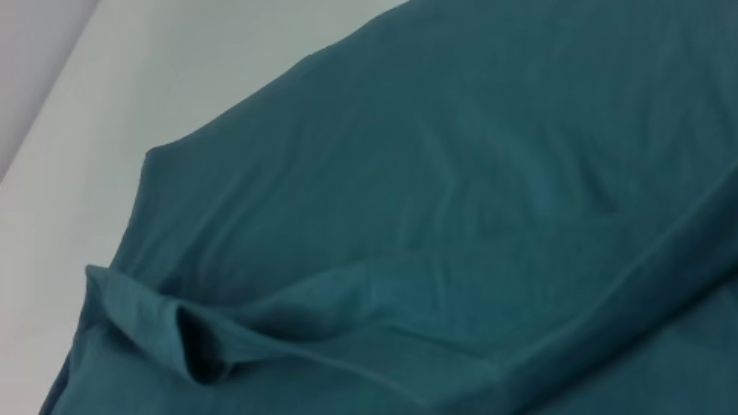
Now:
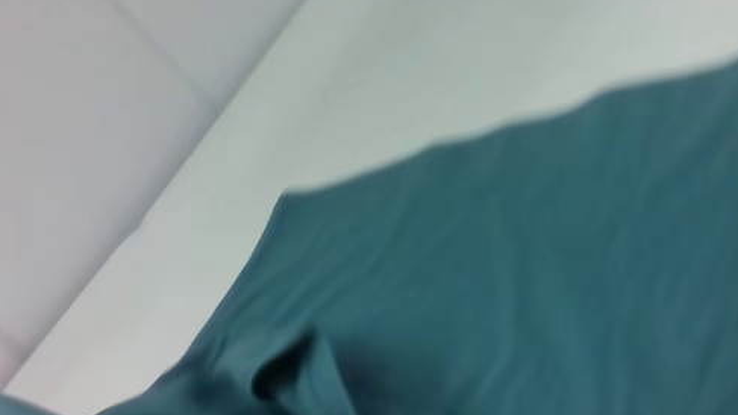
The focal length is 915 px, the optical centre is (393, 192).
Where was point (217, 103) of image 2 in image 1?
out of view
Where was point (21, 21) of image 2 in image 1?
out of view
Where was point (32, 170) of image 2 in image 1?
out of view
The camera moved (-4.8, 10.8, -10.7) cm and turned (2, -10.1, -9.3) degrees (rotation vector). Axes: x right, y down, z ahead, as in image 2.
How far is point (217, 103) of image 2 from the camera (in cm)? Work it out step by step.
In image 1: out of view, so can't triangulate
Depth: about 119.7 cm
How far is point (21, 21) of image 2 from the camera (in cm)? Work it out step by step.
In image 1: out of view, so can't triangulate
Depth: about 104.2 cm
